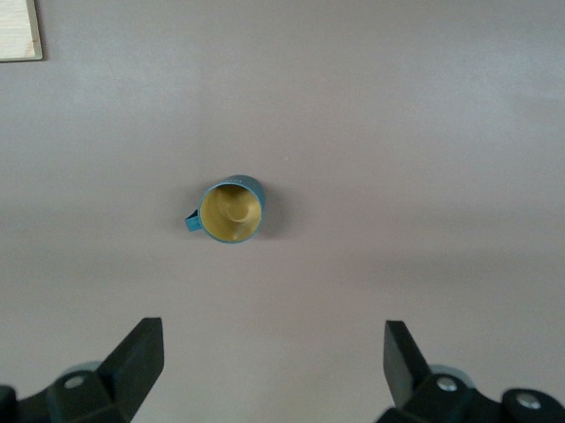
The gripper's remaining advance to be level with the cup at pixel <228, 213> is 41.4 cm.
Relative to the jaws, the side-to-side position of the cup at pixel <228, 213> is 9.7 cm to the left.
